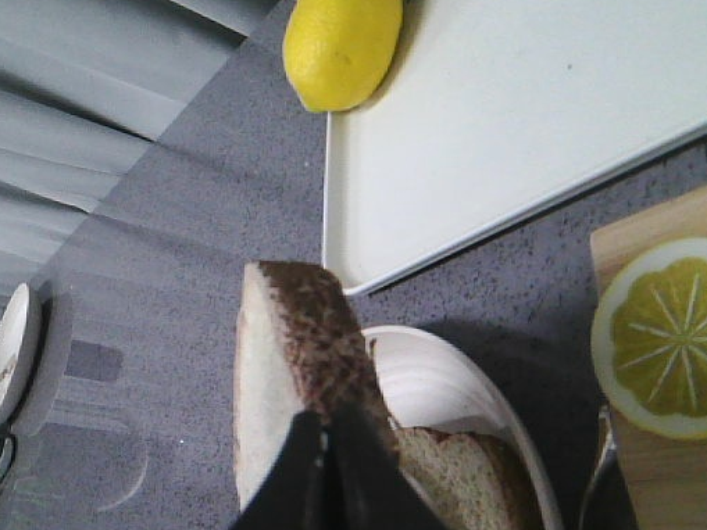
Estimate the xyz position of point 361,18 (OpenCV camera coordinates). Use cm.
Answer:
(0.4, -13.2, 37.2)

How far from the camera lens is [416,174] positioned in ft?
1.172

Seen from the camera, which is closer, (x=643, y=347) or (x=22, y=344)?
(x=643, y=347)

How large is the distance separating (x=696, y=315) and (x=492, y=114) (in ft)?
0.499

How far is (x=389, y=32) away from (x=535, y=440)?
0.774 ft

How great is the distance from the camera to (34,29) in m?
0.624

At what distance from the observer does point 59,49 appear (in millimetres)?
645

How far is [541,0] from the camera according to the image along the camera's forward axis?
1.051 feet

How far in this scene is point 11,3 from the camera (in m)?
0.595

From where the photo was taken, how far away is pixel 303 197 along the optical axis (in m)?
0.456

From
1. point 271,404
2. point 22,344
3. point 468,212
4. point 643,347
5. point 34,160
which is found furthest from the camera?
point 22,344

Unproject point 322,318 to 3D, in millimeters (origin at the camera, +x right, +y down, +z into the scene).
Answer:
(-7, 11, 146)

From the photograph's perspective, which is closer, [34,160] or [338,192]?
[338,192]

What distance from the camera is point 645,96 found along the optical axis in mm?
258

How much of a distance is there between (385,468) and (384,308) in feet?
0.851

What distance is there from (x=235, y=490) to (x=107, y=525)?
216mm

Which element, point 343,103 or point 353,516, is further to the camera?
point 343,103

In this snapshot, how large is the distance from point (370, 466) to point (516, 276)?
206mm

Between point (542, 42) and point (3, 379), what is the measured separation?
0.912 m

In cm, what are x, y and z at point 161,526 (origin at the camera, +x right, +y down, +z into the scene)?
(-13.7, 18.7, 48.3)

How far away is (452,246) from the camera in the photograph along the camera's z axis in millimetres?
302

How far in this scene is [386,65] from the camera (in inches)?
15.42

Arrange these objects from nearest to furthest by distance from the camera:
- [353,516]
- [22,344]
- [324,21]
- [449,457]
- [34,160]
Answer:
1. [353,516]
2. [449,457]
3. [324,21]
4. [34,160]
5. [22,344]
